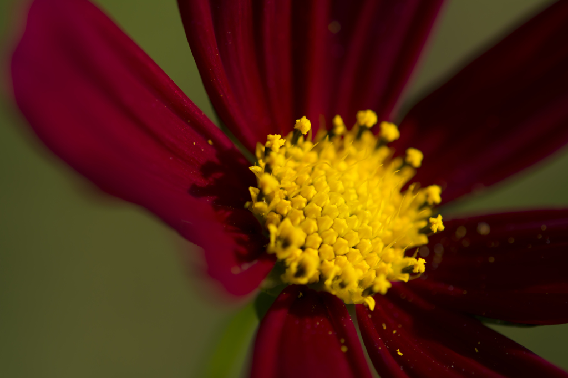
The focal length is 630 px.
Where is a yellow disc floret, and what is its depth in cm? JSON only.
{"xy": [341, 208], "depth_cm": 3.7}
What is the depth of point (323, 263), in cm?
3.5
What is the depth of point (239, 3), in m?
0.036
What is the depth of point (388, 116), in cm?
4.4
